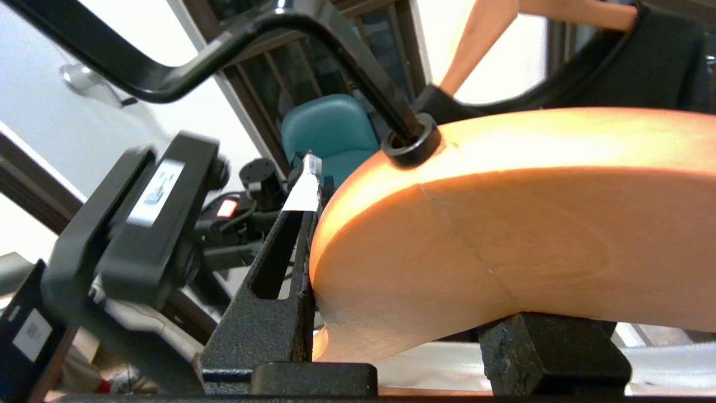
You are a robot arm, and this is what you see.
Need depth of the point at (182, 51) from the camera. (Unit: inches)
Depth: 53.9 in.
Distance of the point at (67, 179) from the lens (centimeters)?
The depth is 103.8 cm.
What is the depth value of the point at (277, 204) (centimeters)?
I'd estimate 53.6 cm.
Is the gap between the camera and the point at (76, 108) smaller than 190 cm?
yep
